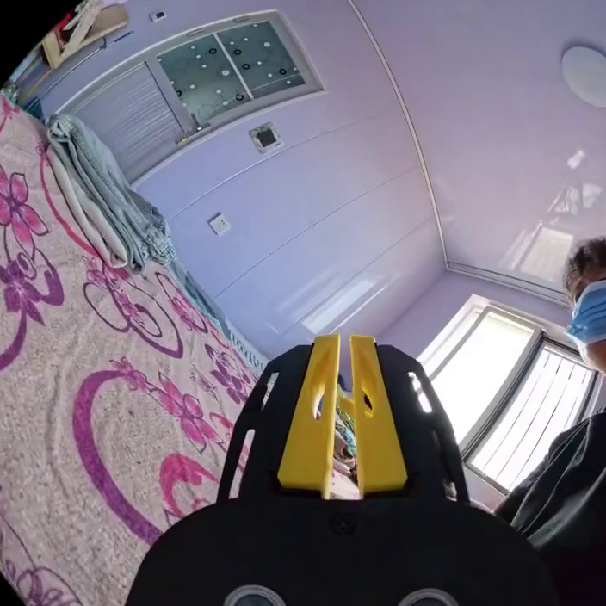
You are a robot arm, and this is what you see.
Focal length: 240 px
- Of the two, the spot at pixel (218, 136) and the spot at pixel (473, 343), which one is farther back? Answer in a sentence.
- From the camera's viewpoint, the farther of the spot at pixel (218, 136) and the spot at pixel (473, 343) is the spot at pixel (473, 343).
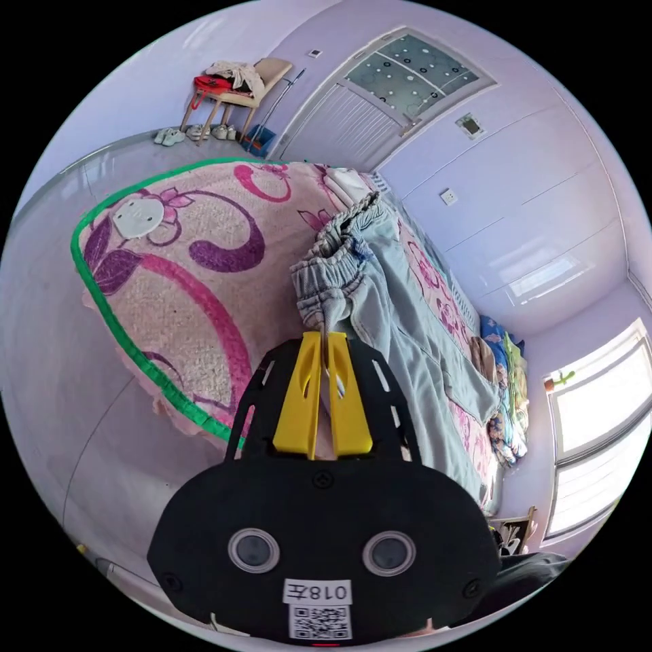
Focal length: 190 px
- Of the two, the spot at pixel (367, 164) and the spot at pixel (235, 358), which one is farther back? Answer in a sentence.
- From the camera's viewpoint, the farther of the spot at pixel (367, 164) and the spot at pixel (235, 358) is the spot at pixel (367, 164).
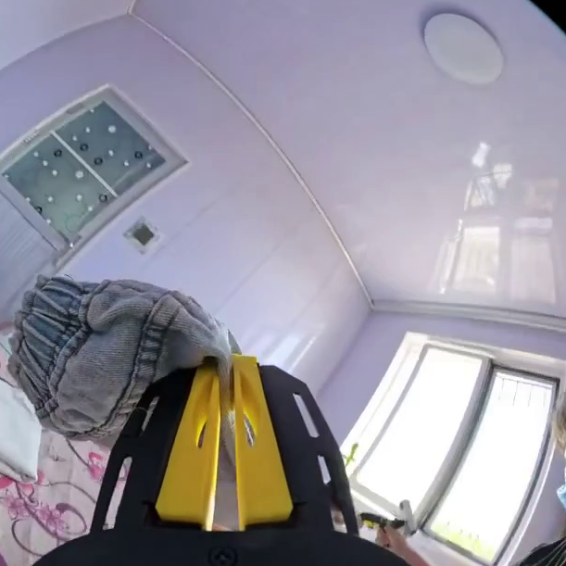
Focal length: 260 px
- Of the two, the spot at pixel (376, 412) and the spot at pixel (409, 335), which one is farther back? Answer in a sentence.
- From the camera's viewpoint, the farther of the spot at pixel (376, 412) and the spot at pixel (409, 335) is the spot at pixel (409, 335).
